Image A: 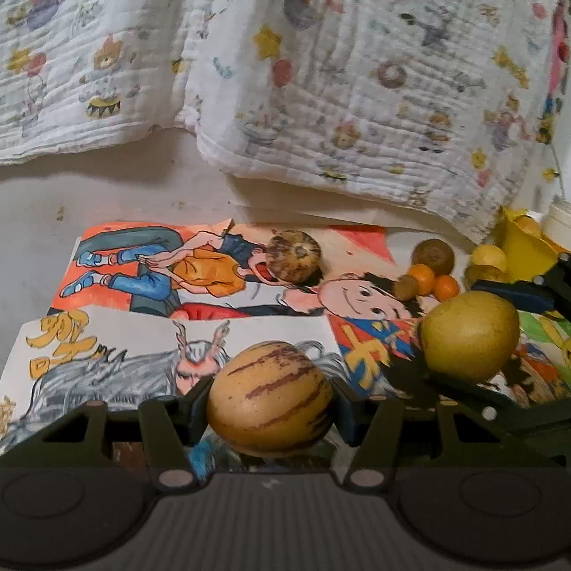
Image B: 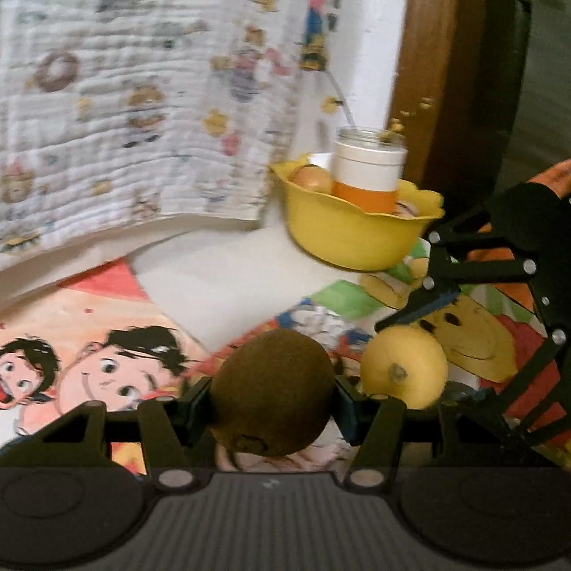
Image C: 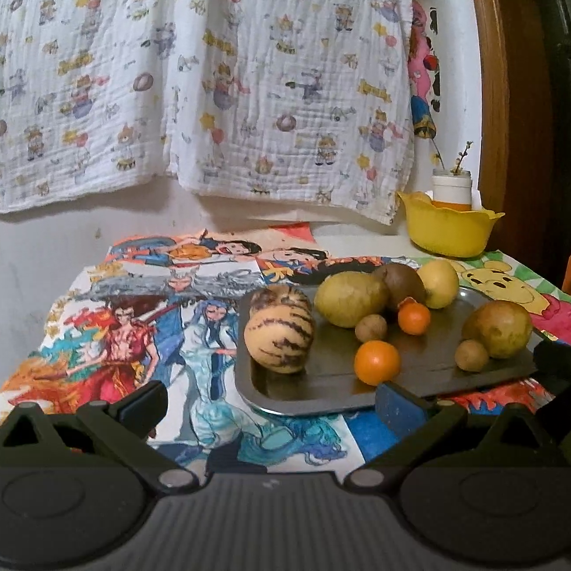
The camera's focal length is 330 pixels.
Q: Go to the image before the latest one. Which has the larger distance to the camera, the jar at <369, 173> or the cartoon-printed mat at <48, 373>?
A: The jar
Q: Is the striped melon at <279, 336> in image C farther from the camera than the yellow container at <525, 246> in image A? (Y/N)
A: N
